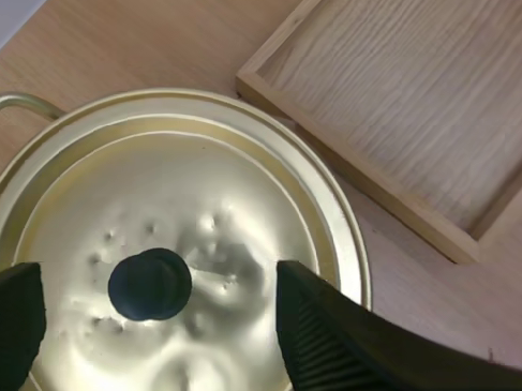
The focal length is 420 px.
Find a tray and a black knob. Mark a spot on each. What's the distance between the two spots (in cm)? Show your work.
Tray: at (402, 69), depth: about 24.4 cm
Black knob: at (149, 284), depth: about 14.7 cm
Offset across the image: about 17.0 cm
Depth offset = 24.4 - 14.7 = 9.7 cm
Straight-line distance = sqrt(offset across the image^2 + depth offset^2) = sqrt(17.0^2 + 9.7^2) = 19.6 cm
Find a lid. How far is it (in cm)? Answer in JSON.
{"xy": [192, 174], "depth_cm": 18.4}
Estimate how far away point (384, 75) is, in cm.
24.4
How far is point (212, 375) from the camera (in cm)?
16.4
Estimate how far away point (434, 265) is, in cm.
22.9
